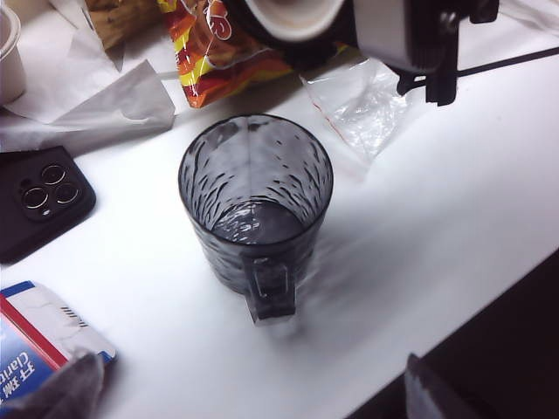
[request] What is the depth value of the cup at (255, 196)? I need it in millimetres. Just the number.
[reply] 280
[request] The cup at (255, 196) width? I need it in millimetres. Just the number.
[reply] 70
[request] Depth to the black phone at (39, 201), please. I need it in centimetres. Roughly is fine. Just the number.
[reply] 28
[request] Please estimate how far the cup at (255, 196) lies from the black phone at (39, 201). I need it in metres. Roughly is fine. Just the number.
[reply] 0.15
